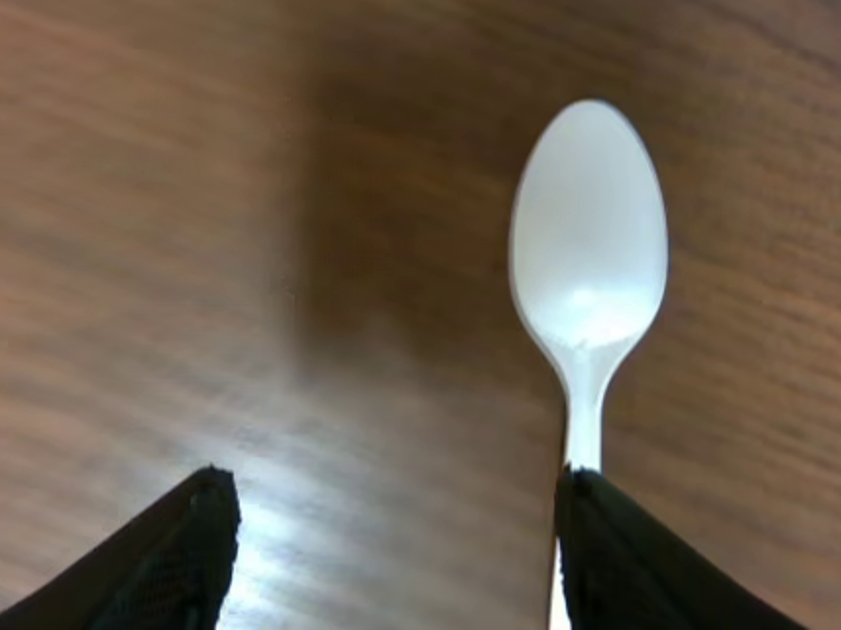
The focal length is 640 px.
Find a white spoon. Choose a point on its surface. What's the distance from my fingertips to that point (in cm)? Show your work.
Where the fingertips would meet: pixel (383, 503), depth ~ 9.5 cm
White spoon: pixel (588, 214), depth ~ 15.1 cm
Ahead = object depth - fingertip depth = 15.1 - 9.5 = 5.6 cm
Right of the fingertips ~ 4.8 cm
Down from the fingertips ~ -4.9 cm
Total distance = sqrt(ahead**2 + right**2 + down**2) = sqrt(5.6**2 + 4.8**2 + (-4.9)**2) = 8.9 cm
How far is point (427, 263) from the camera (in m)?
0.155
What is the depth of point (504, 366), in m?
0.157
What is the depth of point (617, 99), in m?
0.154
